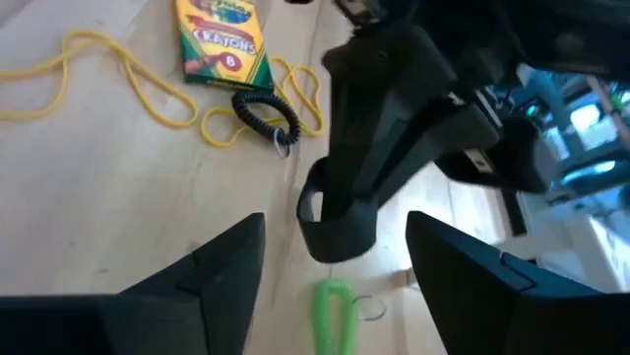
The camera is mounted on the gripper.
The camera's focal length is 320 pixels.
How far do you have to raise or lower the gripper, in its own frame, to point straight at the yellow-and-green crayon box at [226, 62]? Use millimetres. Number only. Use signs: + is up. 51
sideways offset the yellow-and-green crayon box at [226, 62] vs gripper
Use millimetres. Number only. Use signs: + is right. -76
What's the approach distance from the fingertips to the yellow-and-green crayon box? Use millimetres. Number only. 161
